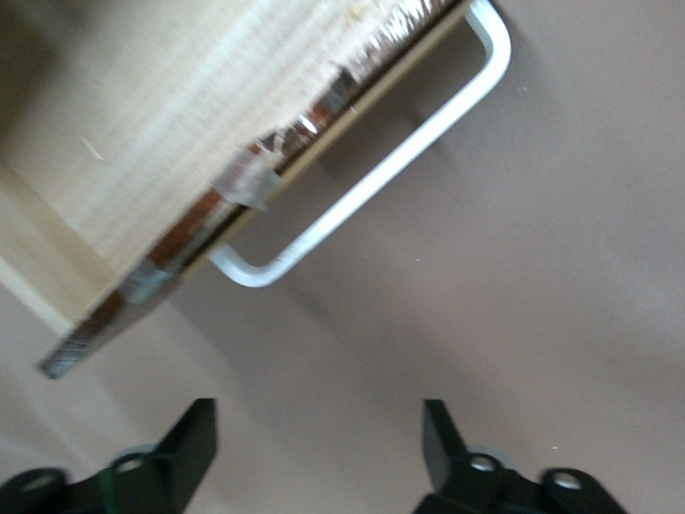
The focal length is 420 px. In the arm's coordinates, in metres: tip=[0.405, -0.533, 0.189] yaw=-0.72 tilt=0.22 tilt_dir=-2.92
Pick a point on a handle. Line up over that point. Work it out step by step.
Handle: pixel (484, 18)
Going straight down, the gripper lands at: (363, 274)
Gap right in the image ≈ 0.064 m
Gap up in the image ≈ 0.153 m
Image right, in the arm's axes = (cos(yaw), sin(yaw)) = (cos(-0.72), sin(-0.72)) = (0.752, -0.659)
Image up, in the arm's axes = (-sin(yaw), cos(yaw)) = (0.659, 0.752)
Move = gap right × image right + gap up × image up = 0.064 × (0.752, -0.659) + 0.153 × (0.659, 0.752) = (0.149, 0.073) m
Goal = tip + move = (0.405, -0.533) + (0.149, 0.073) = (0.554, -0.460) m
Length of the move = √(0.149² + 0.073²) = 0.166 m
Lined up before moving (within 0.02 m)? 0.166 ≥ 0.02, so no
